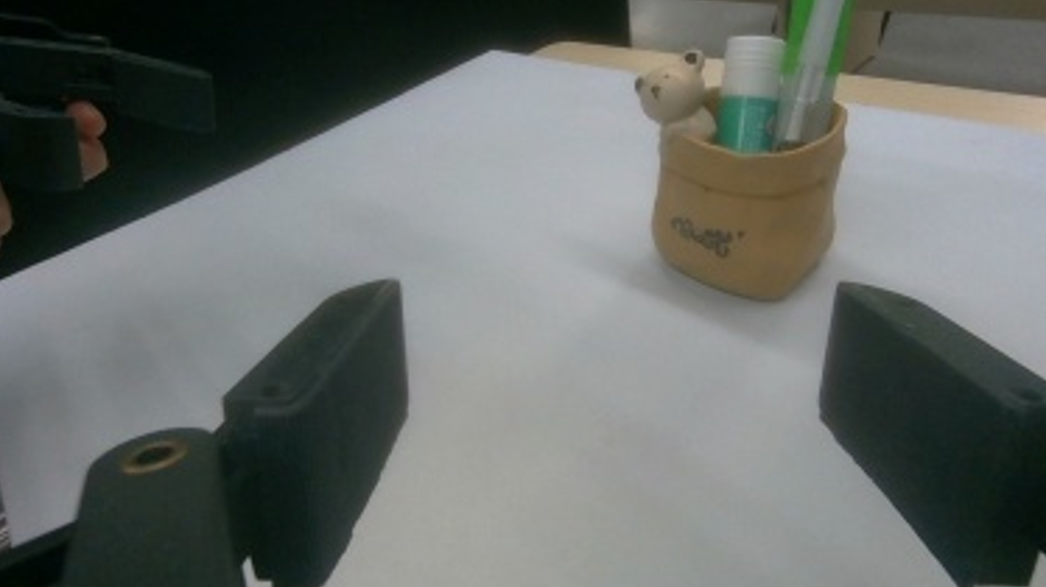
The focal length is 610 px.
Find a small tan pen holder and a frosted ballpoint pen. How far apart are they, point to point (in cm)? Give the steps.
Small tan pen holder: at (742, 225), depth: about 26.0 cm
Frosted ballpoint pen: at (804, 113), depth: about 25.3 cm
Difference in the image plane: about 5.2 cm
Depth difference = 26.0 - 25.3 = 0.7 cm
Straight-line distance = sqrt(difference in the image plane^2 + depth difference^2) = sqrt(5.2^2 + 0.7^2) = 5.2 cm
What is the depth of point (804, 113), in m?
0.253
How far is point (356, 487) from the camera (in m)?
0.076
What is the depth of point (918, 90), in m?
0.465
